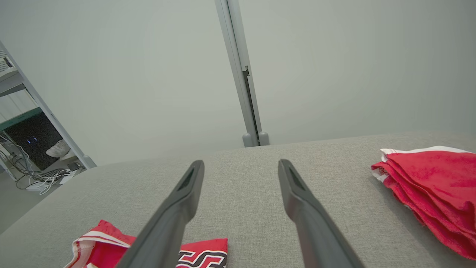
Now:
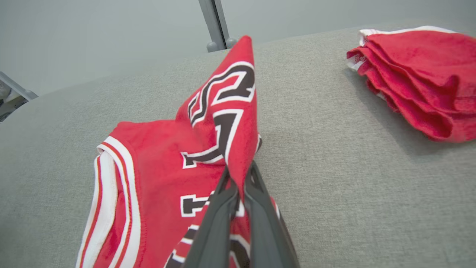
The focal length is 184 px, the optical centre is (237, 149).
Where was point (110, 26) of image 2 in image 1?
[168, 116]
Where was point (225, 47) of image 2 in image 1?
[257, 137]
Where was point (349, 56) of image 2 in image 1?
[373, 168]
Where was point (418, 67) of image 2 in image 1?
[437, 186]
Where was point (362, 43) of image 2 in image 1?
[383, 159]
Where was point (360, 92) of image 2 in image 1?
[388, 201]
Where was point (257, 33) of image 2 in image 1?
[285, 128]
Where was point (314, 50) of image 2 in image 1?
[341, 156]
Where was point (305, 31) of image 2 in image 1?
[327, 129]
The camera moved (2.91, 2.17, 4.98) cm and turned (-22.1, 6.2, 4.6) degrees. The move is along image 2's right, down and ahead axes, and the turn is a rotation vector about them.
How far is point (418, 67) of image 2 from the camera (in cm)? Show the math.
Same point in image 1: (437, 186)
Lens distortion: too large to triangulate
Depth ≈ 16.8 cm
